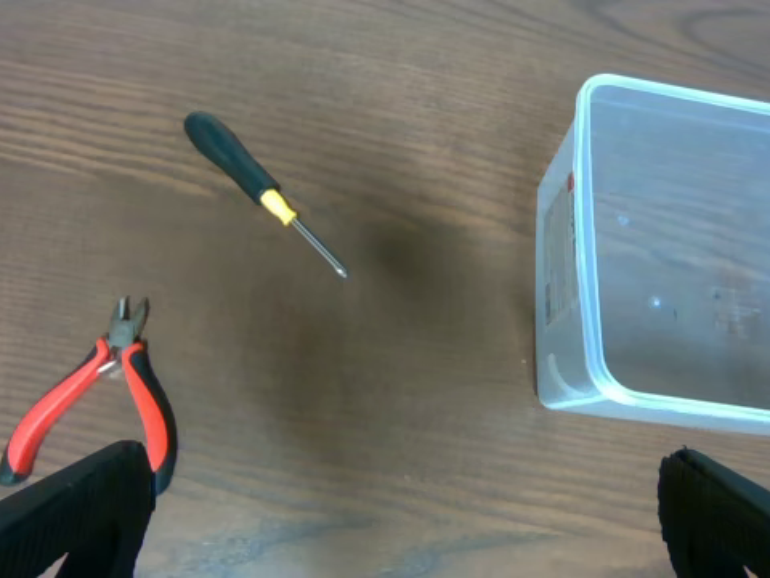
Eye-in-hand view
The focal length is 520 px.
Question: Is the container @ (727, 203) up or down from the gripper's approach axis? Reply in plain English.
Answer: For pointing at the container @ (727, 203), the required vertical shift in the gripper's own frame is down.

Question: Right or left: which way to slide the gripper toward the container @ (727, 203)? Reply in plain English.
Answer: In this image, the container @ (727, 203) sits on the gripper's right.

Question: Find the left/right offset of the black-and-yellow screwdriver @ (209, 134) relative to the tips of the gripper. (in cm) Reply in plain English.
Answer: Centering the tool tip on the black-and-yellow screwdriver @ (209, 134) calls for a sideways translation of 13.2 centimeters left.

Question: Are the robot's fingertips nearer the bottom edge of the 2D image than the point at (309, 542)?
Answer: No.

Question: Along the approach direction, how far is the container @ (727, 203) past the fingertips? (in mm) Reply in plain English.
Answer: Counting only the direction the gripper points, the container @ (727, 203) is ahead of the jaw tips by 310 millimeters.

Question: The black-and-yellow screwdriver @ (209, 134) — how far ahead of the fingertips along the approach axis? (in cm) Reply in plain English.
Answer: Measured along the approach axis, the fingertips are short of the black-and-yellow screwdriver @ (209, 134) by 28.4 centimeters.

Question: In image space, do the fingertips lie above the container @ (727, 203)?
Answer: No.

